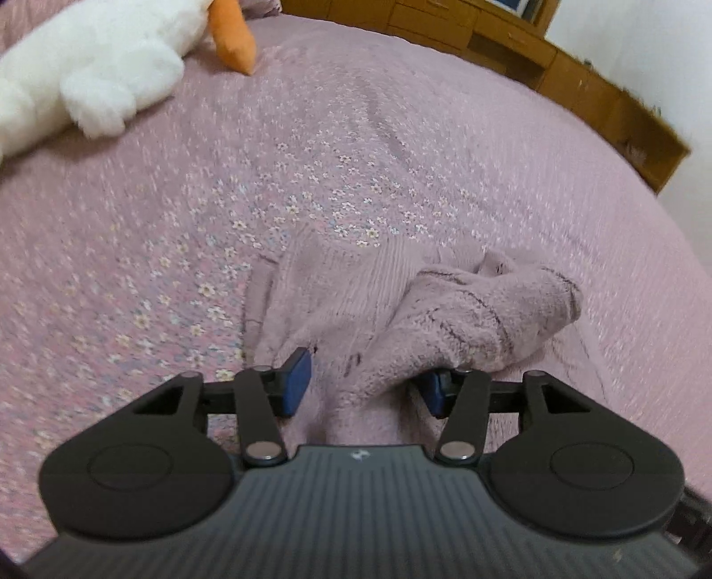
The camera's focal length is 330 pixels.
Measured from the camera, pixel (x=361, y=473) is 5.5 centimetres away.
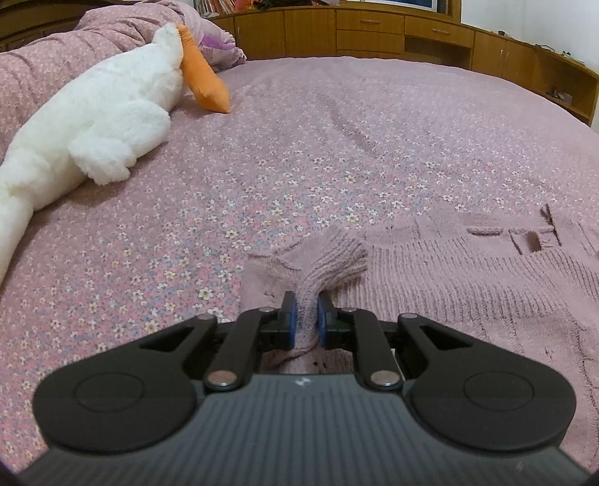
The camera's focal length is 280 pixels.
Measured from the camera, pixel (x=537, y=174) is 31.7 centimetres away.
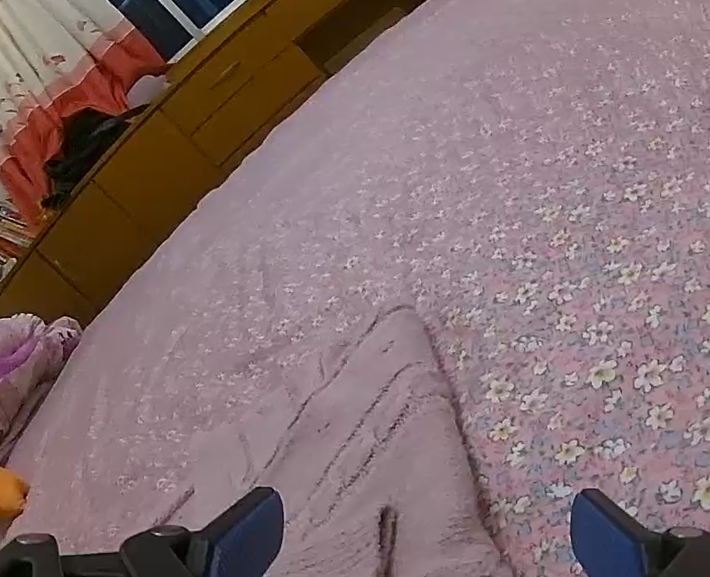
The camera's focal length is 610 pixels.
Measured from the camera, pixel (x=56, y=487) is 70.3 centimetres away.
